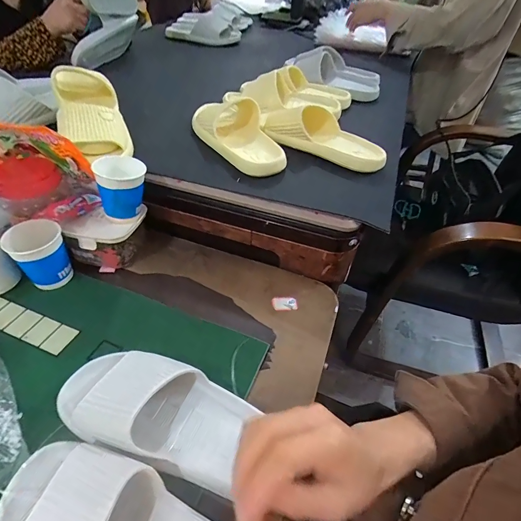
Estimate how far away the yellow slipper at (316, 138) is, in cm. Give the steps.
Edge pixels: (266, 114), (386, 159)
Actual span parallel to the image plane ≈ 22.4 cm
Span in the image = √((386 - 266)² + (159 - 114)²) = 128 px
Focal length ≈ 330 px
Depth = focal length · actual span / span in the image = 330 · 22.4 / 128 = 57.7 cm
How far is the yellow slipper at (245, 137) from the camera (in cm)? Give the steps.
Edge pixels: (216, 103), (259, 177)
Actual span parallel to the image plane ≈ 15.2 cm
Span in the image = √((259 - 216)² + (177 - 103)²) = 86 px
Depth = focal length · actual span / span in the image = 330 · 15.2 / 86 = 58.3 cm
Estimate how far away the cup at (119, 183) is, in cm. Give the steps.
Edge pixels: (119, 155), (119, 219)
Actual span parallel to the image plane ≈ 9.8 cm
Span in the image = 219 - 155 = 64 px
Depth = focal length · actual span / span in the image = 330 · 9.8 / 64 = 50.5 cm
